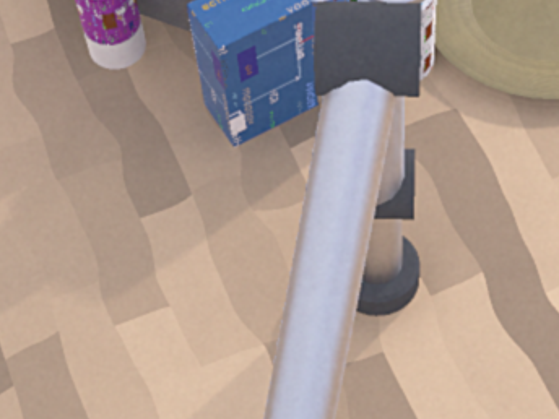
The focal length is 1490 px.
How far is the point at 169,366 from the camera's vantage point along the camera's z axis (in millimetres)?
1368

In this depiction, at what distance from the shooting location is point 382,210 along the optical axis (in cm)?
123.6

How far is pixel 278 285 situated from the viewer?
1405mm

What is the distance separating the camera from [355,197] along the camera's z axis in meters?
0.931

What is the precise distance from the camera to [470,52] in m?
1.518

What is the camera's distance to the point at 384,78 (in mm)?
917
